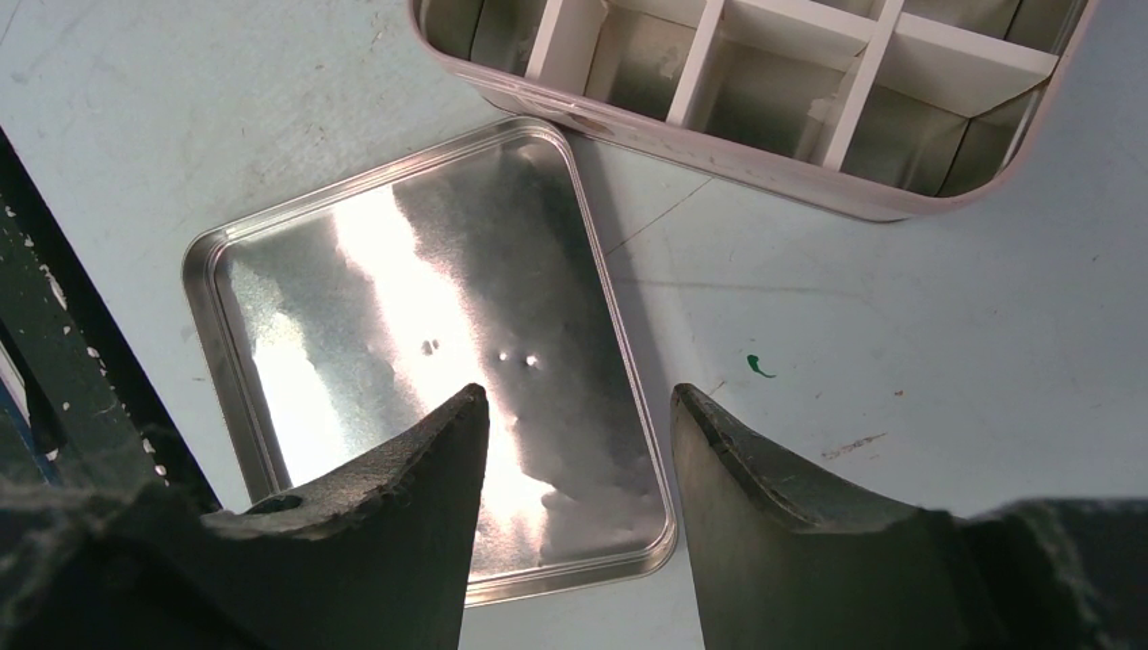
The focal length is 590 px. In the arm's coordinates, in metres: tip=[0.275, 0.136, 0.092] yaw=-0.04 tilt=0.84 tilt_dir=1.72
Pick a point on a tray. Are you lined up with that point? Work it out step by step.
Tray: pixel (408, 285)
Where the gripper would land if lowered straight down: (622, 356)
Error right in the picture ≈ -0.091 m
Error up in the picture ≈ 0.029 m
Picture right, in the arm's axes = (cos(yaw), sin(yaw)) = (cos(-0.04), sin(-0.04)) = (0.999, -0.040)
Picture up, in the arm's axes = (-sin(yaw), cos(yaw)) = (0.040, 0.999)
Move = error right × picture right + error up × picture up = -0.091 × (0.999, -0.040) + 0.029 × (0.040, 0.999) = (-0.090, 0.033) m
Target = tip + move = (0.275, 0.136) + (-0.090, 0.033) = (0.185, 0.169) m
Distance to move = √((-0.090)² + 0.033²) = 0.096 m
Lined up (within 0.02 m)? 0.096 ≥ 0.02, so no
